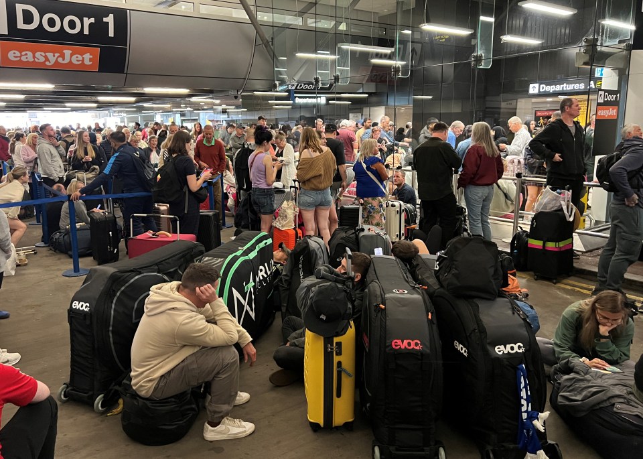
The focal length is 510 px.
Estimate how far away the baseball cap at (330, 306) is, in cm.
279.3
